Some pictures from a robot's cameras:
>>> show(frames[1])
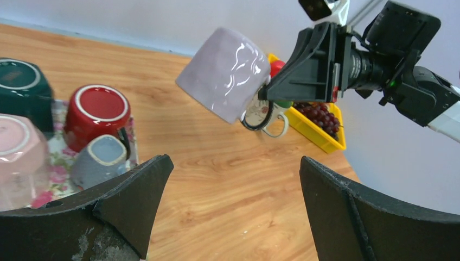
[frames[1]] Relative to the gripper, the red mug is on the left.
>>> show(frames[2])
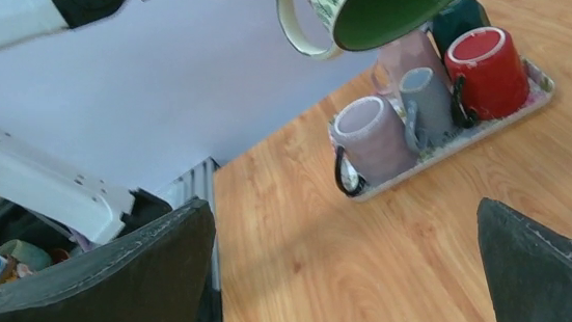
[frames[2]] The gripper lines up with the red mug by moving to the right.
